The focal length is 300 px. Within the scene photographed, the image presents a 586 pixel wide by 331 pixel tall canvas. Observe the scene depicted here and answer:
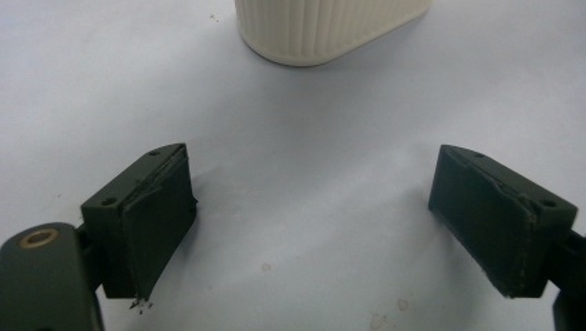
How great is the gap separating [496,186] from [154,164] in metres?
0.08

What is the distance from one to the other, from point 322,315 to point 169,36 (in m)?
0.13

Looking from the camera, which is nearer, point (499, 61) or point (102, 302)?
point (102, 302)

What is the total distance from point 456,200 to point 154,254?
0.258 ft

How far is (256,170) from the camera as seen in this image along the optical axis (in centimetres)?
10.9

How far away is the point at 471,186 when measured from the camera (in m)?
0.07

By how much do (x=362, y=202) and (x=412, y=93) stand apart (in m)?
0.05

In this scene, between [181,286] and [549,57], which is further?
[549,57]

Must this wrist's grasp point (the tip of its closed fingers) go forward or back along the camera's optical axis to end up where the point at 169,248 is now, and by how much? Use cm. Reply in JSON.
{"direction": "back", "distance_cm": 3.0}

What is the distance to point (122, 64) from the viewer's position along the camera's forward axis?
12.7cm

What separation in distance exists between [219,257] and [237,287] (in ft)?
0.04

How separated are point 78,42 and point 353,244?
14.5cm

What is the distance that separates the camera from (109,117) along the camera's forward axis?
11.6cm

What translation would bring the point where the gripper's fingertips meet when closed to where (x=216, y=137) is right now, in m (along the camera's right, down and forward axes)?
(-0.034, -0.006, 0.006)

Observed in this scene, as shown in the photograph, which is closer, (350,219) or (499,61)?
(350,219)

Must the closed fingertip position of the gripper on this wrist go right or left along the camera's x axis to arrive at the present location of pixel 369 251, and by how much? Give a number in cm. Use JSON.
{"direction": "right", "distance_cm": 2.0}

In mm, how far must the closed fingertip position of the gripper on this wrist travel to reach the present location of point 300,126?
14

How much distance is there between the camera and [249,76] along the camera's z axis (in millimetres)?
126

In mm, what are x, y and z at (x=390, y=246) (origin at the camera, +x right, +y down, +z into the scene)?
(32, 27, 99)

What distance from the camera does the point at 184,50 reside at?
0.13 m

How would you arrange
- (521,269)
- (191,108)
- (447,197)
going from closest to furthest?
(521,269), (447,197), (191,108)

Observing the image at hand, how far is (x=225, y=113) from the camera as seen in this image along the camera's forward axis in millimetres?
118

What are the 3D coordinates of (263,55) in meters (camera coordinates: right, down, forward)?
(-0.013, -0.047, 0.128)

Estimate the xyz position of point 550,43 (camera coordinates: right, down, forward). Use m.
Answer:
(0.118, -0.056, 0.137)

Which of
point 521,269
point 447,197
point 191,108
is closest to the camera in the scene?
point 521,269

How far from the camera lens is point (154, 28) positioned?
13.6 cm

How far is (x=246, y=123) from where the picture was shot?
0.382 ft
